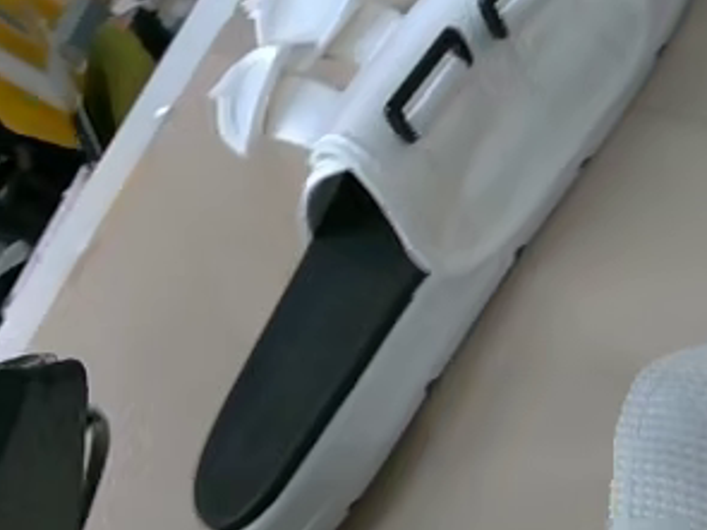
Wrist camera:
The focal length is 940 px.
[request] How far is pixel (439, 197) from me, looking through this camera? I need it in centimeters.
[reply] ~27.2 centimeters.
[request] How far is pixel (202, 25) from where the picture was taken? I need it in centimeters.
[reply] ~71.2 centimeters.
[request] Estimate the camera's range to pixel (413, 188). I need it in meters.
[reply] ~0.267 meters.
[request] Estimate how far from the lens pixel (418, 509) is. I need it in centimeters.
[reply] ~27.5 centimeters.
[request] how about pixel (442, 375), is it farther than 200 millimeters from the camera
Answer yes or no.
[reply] Yes.
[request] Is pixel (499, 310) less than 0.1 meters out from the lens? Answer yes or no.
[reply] No.
